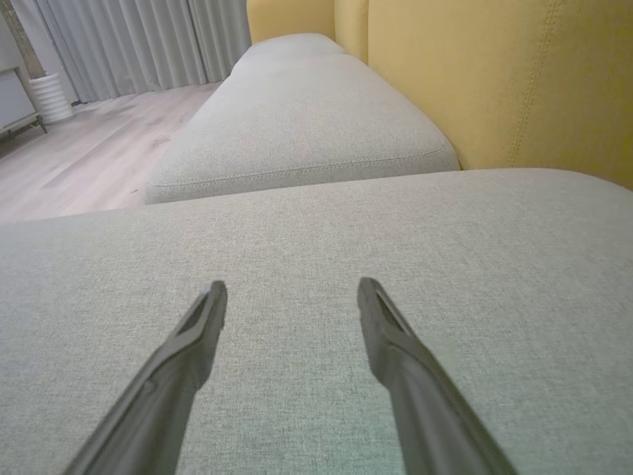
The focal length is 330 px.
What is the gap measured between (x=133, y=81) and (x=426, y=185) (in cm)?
385.6

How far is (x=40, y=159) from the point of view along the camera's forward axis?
1.886 metres

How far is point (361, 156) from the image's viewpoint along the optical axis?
53.5cm

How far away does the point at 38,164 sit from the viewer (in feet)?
5.906

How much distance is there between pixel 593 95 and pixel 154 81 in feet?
12.370

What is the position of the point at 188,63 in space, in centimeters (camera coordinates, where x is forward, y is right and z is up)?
(324.6, -127.5, 173.4)

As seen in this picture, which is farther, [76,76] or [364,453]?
[76,76]

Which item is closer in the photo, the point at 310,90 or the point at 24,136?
the point at 310,90

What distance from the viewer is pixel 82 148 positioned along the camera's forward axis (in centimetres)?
194.9

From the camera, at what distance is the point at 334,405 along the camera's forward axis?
0.160 m

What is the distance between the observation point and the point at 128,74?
3.239 meters

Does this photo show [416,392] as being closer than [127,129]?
Yes

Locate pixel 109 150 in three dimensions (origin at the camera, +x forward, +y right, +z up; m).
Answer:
(1.860, -1.228, 0.522)

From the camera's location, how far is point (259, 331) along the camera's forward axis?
0.198 m

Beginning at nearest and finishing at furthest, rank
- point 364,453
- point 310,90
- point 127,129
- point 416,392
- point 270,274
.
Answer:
1. point 416,392
2. point 364,453
3. point 270,274
4. point 310,90
5. point 127,129

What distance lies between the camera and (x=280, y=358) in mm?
182

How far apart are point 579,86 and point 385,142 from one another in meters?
0.248

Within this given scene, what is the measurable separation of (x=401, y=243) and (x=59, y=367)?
0.256 m

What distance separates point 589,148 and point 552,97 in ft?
0.307

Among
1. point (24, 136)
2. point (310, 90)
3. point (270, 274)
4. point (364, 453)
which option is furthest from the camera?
point (24, 136)

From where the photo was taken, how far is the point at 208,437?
14.9 centimetres

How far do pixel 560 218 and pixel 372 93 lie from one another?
0.565 meters

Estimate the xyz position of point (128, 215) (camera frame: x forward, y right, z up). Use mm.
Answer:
(366, -221, 27)
